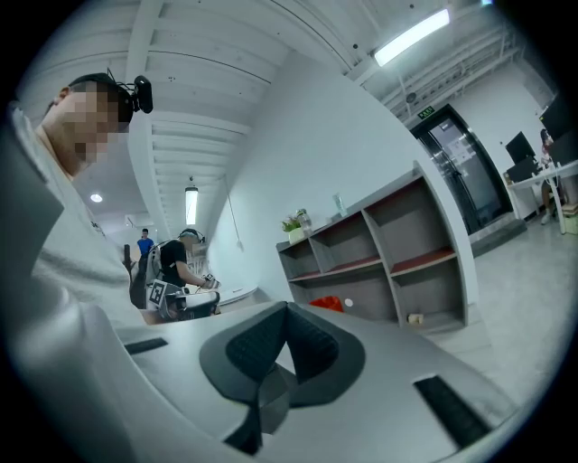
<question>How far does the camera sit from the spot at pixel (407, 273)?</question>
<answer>About 18.2 in</answer>
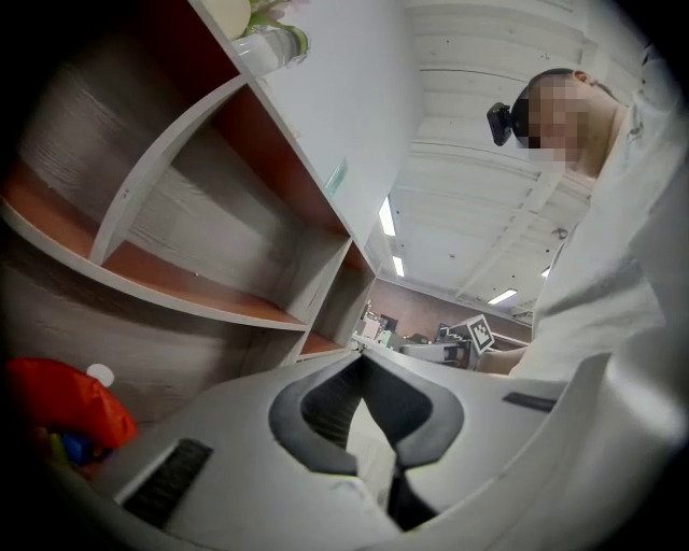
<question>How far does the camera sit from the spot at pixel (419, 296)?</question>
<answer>About 181.7 in</answer>
